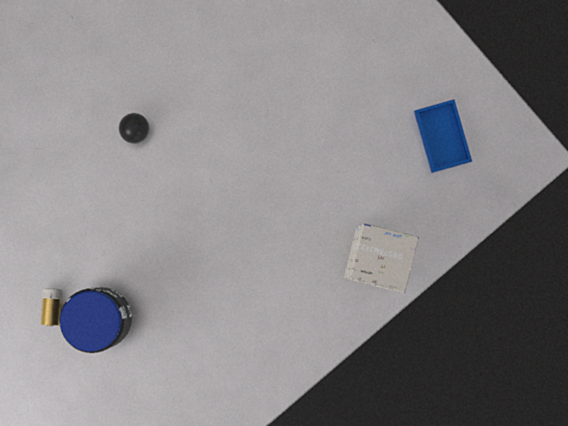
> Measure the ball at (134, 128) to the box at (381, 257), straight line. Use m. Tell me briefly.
It's about 0.41 m.
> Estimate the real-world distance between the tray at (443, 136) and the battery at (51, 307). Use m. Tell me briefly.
Best guess: 0.59 m.
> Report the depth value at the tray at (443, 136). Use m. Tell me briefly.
Roughly 2.14 m.
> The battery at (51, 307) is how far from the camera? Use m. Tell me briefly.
Close to 2.11 m.
